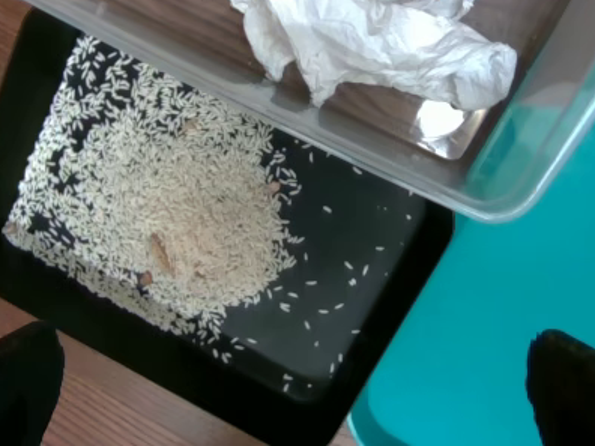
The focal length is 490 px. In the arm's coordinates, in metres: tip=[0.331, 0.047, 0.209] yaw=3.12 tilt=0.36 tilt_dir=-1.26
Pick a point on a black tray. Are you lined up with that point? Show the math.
Black tray: pixel (298, 416)
Where the gripper would land: (338, 191)
Error right in the image ≈ -0.023 m
Error up in the image ≈ -0.151 m
Image right, in the arm's axes = (cos(yaw), sin(yaw)) = (cos(3.12), sin(3.12)) = (-1.000, 0.022)
Image up, in the arm's axes = (-sin(yaw), cos(yaw)) = (-0.022, -1.000)
Move = error right · image right + error up · image up = -0.023 · (-1.000, 0.022) + (-0.151) · (-0.022, -1.000) = (0.026, 0.150) m
New position = tip + move = (0.331, 0.047) + (0.026, 0.150) = (0.357, 0.197) m
Distance to move = √(0.026² + 0.150²) = 0.152 m
Lined up (within 0.02 m)? 0.152 ≥ 0.02, so no
